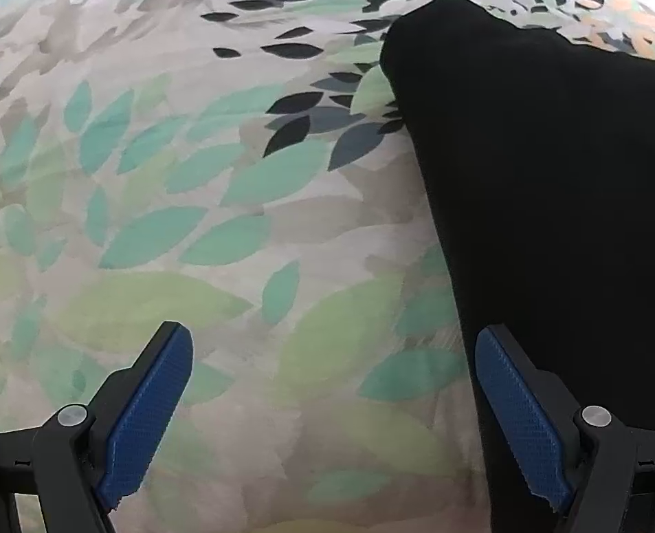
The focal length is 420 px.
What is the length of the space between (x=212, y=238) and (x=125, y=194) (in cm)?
6.2

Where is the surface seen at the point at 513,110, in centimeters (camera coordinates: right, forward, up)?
(8.0, 16.0, 6.5)

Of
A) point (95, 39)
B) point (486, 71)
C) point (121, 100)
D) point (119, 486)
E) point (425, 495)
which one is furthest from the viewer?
point (95, 39)

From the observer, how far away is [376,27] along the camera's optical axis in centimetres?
26.1

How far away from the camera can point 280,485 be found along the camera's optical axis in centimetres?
14.7

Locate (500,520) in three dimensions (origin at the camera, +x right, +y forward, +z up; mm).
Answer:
(61, 124, -94)

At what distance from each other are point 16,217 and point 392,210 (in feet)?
0.73

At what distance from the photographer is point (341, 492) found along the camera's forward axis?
0.478ft

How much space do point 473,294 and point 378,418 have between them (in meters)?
0.06

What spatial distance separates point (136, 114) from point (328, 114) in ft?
0.40

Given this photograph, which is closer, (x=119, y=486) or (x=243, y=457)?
(x=119, y=486)

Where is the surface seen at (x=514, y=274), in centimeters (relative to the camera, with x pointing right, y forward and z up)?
(6.9, 14.7, -0.4)

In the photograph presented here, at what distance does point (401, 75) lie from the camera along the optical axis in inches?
7.81

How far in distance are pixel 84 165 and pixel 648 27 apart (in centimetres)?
47.4

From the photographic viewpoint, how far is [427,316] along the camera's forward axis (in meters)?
0.17

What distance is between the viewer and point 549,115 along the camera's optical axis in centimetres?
15.4

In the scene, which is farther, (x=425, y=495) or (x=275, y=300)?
(x=275, y=300)

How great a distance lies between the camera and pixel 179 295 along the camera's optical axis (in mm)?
184

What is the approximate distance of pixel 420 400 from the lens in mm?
160

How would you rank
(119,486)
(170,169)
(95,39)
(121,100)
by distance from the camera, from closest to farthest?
1. (119,486)
2. (170,169)
3. (121,100)
4. (95,39)

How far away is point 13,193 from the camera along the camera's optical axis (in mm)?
218

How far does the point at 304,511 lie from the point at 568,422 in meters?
0.11

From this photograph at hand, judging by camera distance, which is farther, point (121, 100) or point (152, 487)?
point (121, 100)
